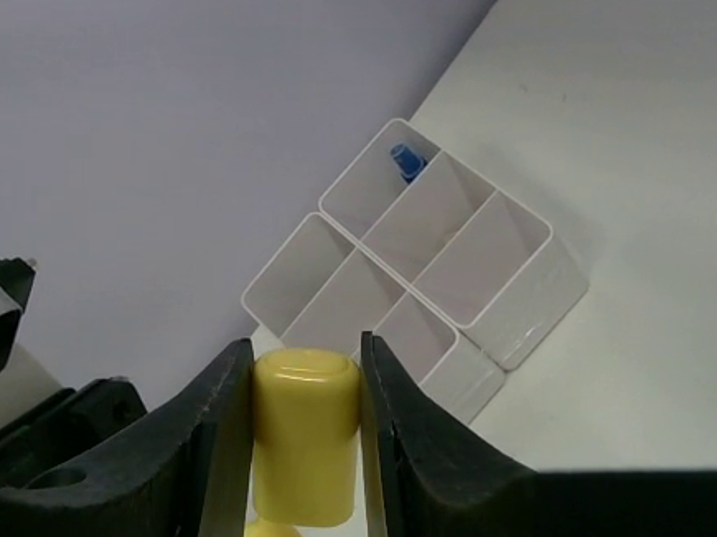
Give the depth of the spot at 650,422 relative to the camera.
Answer: approx. 403 mm
Distance of the spot at 600,89 from the lens?
Answer: approx. 575 mm
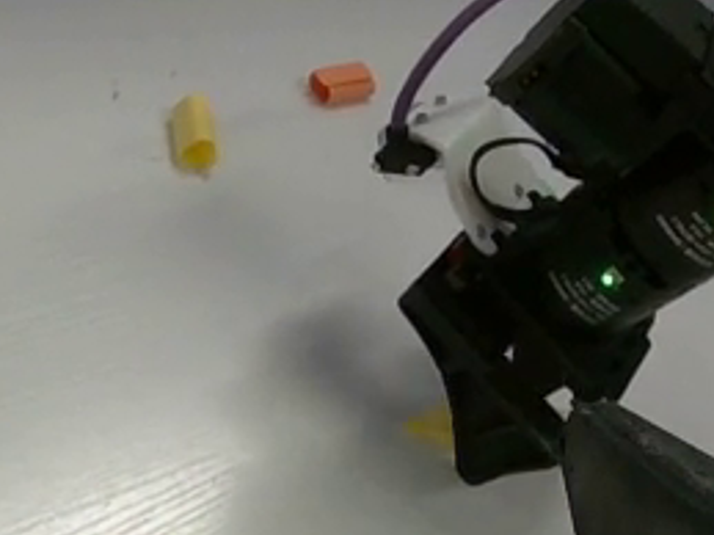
Give the depth of the spot at 712,1 relative to the camera.
Answer: approx. 898 mm
Distance of the spot at 693,354 from the lens?
Answer: approx. 667 mm
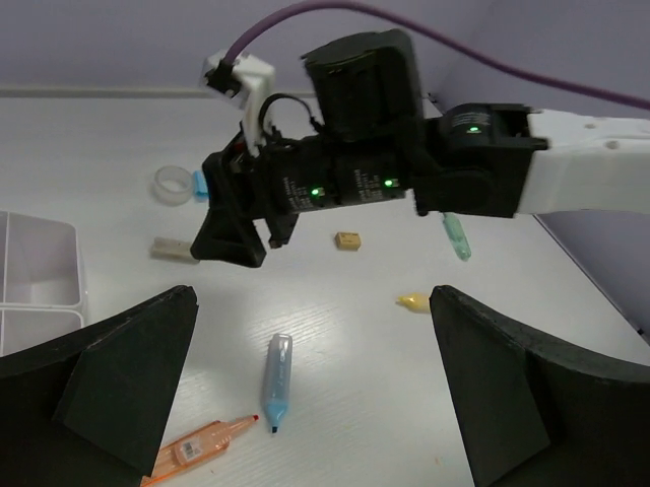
Give the depth of the spot at 413,150 relative to the camera.
Answer: approx. 262 mm
Distance of the spot at 230,239 from the lens?
Answer: approx. 340 mm
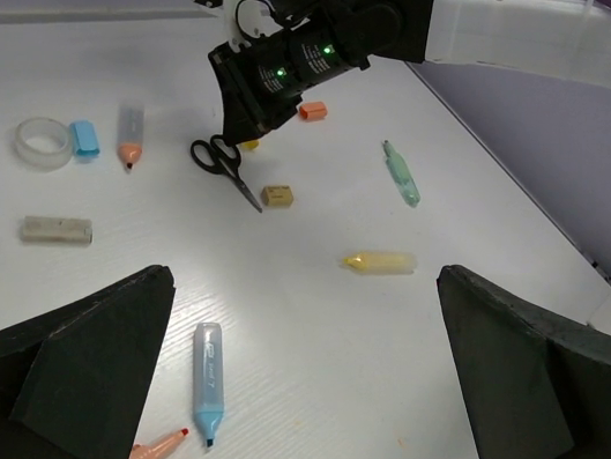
Give the depth of the spot at 9,311 relative to the camera.
Answer: approx. 366 mm
Distance of the spot at 49,409 from the lens?
Answer: approx. 87 mm
